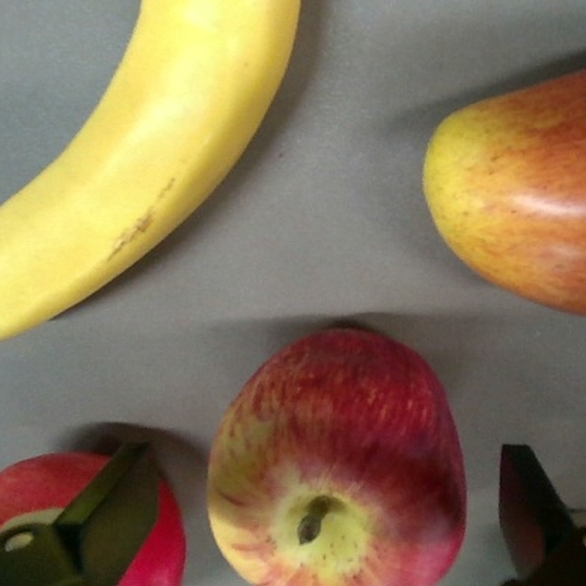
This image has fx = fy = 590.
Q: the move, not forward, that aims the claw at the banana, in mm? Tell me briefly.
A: Just 32 mm left and 104 mm up.
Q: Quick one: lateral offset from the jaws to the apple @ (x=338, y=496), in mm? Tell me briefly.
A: From here, 4 mm right.
